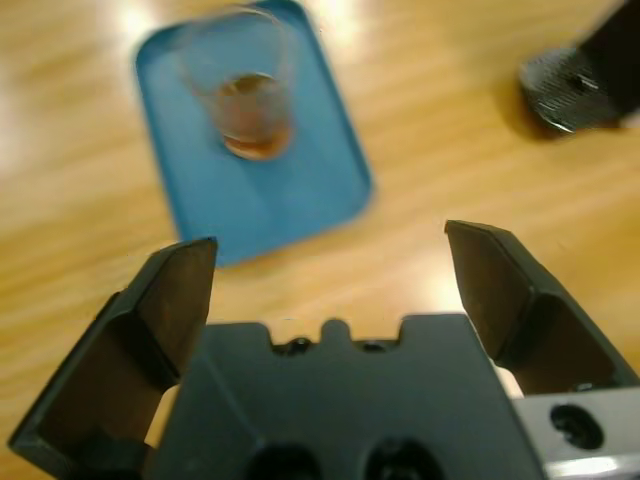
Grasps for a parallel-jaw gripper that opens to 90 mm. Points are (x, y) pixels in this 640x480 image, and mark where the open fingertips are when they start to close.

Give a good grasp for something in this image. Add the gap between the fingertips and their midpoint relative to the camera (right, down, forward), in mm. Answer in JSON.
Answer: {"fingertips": [[190, 104], [299, 126]], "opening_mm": 89, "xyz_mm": [-66, -116, 238]}

